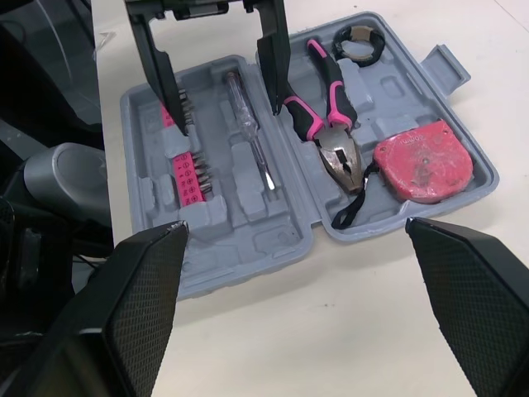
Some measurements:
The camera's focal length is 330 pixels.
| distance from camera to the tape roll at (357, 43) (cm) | 29 |
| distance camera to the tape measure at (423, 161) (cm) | 22 |
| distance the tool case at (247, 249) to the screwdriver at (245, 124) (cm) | 10 |
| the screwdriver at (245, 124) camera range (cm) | 26 |
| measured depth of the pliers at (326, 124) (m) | 0.26 |
